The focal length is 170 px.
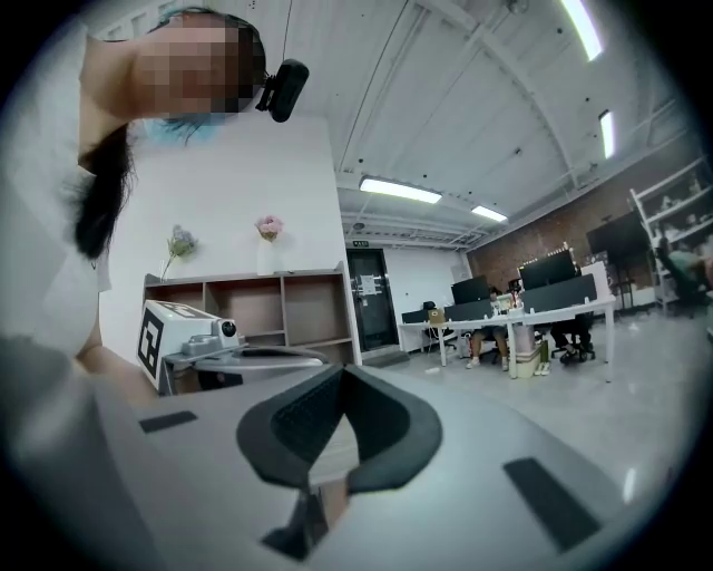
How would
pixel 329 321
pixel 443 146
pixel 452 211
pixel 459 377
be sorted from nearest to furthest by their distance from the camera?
1. pixel 329 321
2. pixel 443 146
3. pixel 459 377
4. pixel 452 211

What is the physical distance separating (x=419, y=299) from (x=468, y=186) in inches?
98.23

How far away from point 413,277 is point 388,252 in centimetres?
84.0

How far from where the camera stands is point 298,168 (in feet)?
2.99

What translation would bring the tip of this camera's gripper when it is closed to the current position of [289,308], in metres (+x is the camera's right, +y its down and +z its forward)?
(-0.260, 0.051, 0.594)

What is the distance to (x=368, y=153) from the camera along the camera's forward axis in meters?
1.62

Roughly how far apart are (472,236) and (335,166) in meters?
4.14

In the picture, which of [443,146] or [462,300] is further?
[462,300]

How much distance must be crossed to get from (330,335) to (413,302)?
10.856ft

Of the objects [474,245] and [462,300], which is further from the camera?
[474,245]

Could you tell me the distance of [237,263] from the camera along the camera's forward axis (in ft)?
2.29

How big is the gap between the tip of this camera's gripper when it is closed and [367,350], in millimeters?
3450

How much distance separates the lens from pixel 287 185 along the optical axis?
86.4cm

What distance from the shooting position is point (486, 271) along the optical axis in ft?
12.77

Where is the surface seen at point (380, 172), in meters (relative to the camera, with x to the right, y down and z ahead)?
(0.385, -1.451, 1.922)

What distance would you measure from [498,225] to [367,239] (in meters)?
3.51

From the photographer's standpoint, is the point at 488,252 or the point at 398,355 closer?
the point at 398,355

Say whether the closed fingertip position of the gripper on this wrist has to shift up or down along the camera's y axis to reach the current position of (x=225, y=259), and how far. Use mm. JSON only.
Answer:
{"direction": "up", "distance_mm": 172}

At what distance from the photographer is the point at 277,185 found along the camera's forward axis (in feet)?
2.77

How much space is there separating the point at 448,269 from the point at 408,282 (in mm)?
1449

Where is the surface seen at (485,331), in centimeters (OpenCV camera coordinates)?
(199.5, 70.4, 205.3)

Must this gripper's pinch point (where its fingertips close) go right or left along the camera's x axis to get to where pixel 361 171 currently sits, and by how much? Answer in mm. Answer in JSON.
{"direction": "right", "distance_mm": 143}

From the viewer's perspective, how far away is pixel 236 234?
28.46 inches

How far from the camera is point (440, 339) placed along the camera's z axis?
2439mm

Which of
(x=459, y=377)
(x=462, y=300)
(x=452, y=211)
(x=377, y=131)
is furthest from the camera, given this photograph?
(x=452, y=211)

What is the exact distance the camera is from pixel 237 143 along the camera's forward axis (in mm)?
829

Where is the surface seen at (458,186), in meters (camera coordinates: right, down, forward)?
(1.728, -1.566, 2.200)
